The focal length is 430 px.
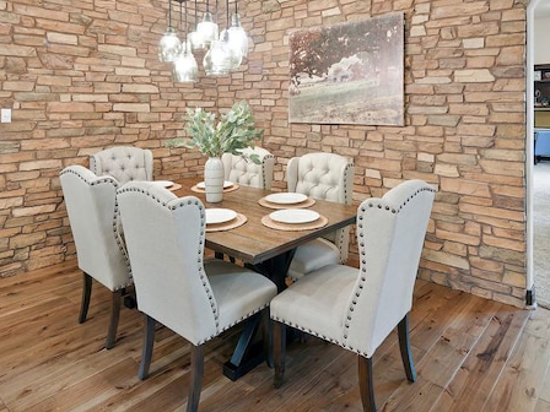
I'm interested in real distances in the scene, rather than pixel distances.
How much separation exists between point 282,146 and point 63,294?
2.42m

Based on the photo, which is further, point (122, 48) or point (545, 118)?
point (545, 118)

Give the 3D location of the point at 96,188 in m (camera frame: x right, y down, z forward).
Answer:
(-0.93, -0.09, 2.29)

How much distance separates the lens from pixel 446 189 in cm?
328

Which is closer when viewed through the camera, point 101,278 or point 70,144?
point 101,278

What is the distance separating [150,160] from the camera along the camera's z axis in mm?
4025

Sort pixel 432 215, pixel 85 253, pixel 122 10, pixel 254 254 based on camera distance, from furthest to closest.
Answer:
pixel 122 10 > pixel 432 215 > pixel 85 253 > pixel 254 254

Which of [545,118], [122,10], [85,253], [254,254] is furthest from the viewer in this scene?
[545,118]

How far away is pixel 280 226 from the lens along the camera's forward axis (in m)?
2.23

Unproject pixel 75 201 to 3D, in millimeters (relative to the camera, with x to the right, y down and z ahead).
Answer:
(-1134, -23, 2490)

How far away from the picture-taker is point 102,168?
3.68 meters

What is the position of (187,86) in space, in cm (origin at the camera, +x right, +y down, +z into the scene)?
(-96, -131, 480)

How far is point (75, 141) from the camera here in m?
3.93

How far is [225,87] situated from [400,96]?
7.25 feet

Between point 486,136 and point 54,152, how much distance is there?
11.4 feet

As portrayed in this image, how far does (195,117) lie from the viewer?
8.81ft

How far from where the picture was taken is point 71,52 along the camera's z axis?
382 cm

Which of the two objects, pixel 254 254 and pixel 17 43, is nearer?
pixel 254 254

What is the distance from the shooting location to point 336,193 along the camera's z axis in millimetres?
3063

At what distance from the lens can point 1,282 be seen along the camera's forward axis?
352cm

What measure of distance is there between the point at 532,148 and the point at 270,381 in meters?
2.29

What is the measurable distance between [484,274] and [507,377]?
1074 mm

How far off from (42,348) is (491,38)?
345 cm
